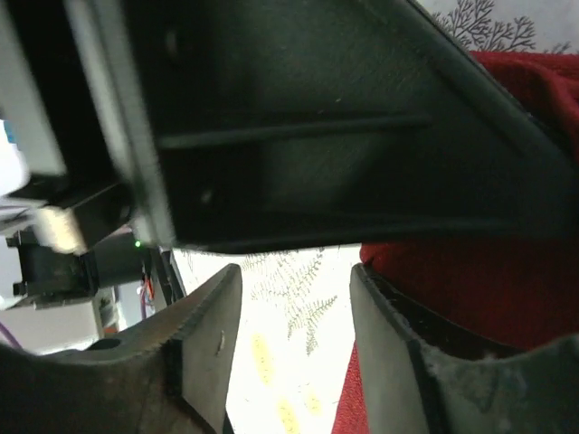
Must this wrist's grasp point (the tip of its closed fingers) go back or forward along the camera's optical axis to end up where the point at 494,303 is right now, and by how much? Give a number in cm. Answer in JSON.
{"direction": "back", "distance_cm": 4.6}

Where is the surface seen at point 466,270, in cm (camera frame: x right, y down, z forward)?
(5.0, 1.5, 10.9)

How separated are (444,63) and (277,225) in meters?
0.042

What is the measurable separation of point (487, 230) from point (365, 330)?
0.051 m

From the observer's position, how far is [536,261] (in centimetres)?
9.1

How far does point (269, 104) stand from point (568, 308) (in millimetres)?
81

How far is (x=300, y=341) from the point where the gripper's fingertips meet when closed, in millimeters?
74

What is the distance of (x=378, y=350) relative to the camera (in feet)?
0.307

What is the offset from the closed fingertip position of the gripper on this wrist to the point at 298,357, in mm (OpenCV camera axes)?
(3, 57, 63)

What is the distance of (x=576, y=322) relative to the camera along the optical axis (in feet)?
0.280

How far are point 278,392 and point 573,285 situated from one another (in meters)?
0.196

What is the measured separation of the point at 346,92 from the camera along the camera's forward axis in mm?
70

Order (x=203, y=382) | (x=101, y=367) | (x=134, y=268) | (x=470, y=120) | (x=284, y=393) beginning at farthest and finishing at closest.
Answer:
(x=134, y=268)
(x=284, y=393)
(x=203, y=382)
(x=470, y=120)
(x=101, y=367)

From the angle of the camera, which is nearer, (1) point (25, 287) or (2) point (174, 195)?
(2) point (174, 195)

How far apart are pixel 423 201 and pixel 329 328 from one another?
121 mm

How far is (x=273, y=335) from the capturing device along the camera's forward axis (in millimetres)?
235

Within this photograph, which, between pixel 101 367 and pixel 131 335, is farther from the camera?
pixel 131 335

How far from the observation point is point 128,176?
0.243ft

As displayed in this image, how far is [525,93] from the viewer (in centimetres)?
8.2

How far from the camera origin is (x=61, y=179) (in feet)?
0.235

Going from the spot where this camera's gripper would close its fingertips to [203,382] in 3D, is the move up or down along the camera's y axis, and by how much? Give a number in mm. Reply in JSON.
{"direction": "down", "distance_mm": 17}

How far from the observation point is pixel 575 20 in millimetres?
83

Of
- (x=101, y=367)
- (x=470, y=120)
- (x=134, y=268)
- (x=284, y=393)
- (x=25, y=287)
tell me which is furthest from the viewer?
(x=134, y=268)

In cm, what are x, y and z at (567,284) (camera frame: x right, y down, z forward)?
(6.3, 1.5, 8.6)

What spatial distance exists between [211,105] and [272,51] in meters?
0.016

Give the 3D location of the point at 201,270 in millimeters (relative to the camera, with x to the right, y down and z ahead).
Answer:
(-76, 47, 340)

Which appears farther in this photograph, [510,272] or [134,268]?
[134,268]
